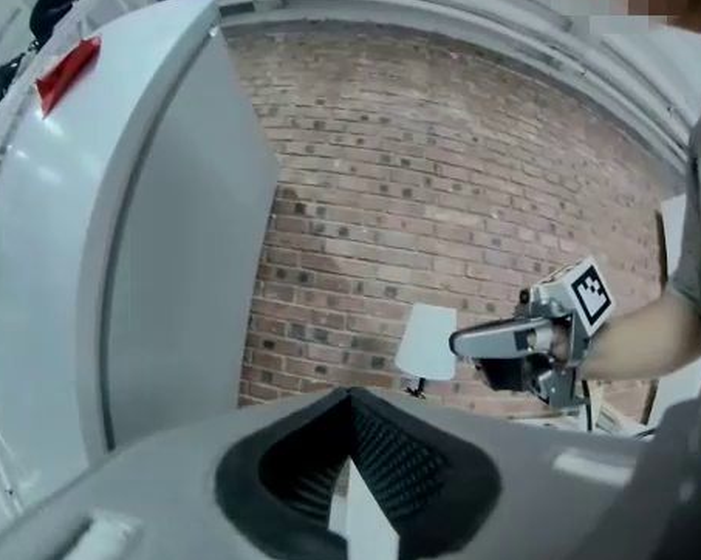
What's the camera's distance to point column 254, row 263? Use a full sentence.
Point column 254, row 263 sits 0.675 m from the camera.
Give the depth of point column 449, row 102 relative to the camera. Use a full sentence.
In camera coordinates, point column 449, row 102 has a depth of 0.810 m.
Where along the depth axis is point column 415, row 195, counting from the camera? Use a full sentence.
Looking through the camera, point column 415, row 195 is about 0.781 m away.
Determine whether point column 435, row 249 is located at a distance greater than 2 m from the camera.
no
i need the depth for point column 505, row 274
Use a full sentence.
From the viewpoint of this photo, point column 505, row 274 is 0.758 m away.
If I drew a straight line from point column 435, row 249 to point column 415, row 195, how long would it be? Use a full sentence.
Taking depth into account, point column 435, row 249 and point column 415, row 195 are 0.205 m apart.
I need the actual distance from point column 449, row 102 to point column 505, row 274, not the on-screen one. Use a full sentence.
The Euclidean distance from point column 449, row 102 to point column 505, row 274 measures 0.754 m.
